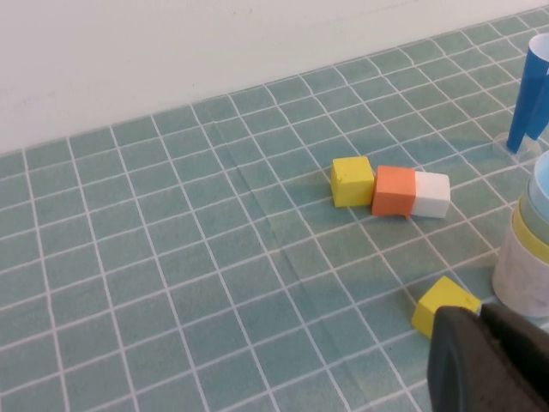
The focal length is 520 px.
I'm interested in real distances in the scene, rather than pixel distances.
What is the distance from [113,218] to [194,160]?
0.358ft

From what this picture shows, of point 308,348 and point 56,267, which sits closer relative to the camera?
point 308,348

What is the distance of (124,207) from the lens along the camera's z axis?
528mm

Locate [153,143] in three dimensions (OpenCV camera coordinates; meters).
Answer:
(-0.138, -0.077, 0.590)

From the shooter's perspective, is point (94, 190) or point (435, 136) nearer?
point (94, 190)

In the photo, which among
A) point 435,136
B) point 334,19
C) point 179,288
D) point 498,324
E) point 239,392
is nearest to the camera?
point 498,324

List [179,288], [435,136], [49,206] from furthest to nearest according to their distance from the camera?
1. [435,136]
2. [49,206]
3. [179,288]

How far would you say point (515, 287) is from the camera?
413mm

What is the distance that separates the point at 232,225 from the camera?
509 mm

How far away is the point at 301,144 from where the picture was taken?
0.58 meters

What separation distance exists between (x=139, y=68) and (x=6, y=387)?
0.35m

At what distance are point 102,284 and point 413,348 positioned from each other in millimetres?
273

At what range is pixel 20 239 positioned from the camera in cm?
50.3

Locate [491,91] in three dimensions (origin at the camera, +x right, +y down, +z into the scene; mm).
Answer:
(262, -147, 642)

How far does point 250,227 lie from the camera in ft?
1.66

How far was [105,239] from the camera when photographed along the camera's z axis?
0.50 m

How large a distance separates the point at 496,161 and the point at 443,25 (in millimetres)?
259

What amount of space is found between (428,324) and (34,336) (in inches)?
12.65

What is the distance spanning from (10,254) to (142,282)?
0.13m

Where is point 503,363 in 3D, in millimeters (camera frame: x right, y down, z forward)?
(38, 26, 88)

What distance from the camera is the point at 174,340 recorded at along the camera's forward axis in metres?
0.43

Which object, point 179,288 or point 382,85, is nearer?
point 179,288

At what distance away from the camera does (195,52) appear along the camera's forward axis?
1.956 feet
